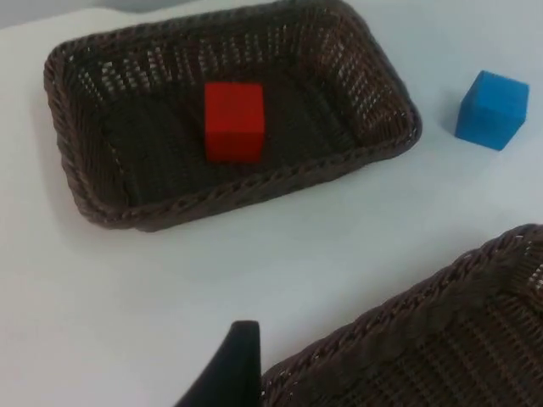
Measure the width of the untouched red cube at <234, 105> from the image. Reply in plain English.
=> The untouched red cube at <234, 105> has a width of 4.8 cm.
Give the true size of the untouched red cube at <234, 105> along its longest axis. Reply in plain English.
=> The span of the untouched red cube at <234, 105> along its longest direction is 6.8 cm.
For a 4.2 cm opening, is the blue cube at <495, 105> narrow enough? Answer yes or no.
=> no
